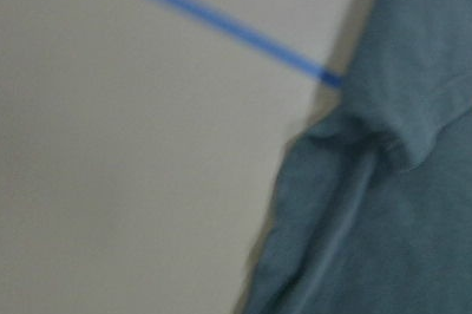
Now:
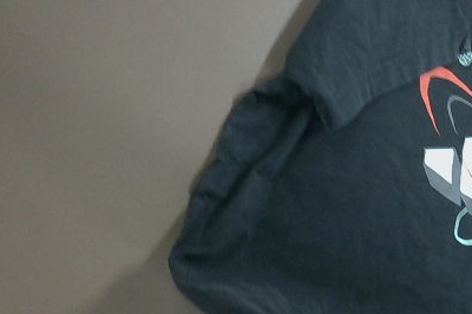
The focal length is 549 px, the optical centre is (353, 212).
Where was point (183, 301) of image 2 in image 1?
out of view
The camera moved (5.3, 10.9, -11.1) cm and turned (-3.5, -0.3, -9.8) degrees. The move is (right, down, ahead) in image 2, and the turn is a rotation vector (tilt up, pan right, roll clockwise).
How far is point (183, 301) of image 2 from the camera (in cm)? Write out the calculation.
Same point in image 1: out of view, so can't triangulate
Depth by eye: about 38.3 cm
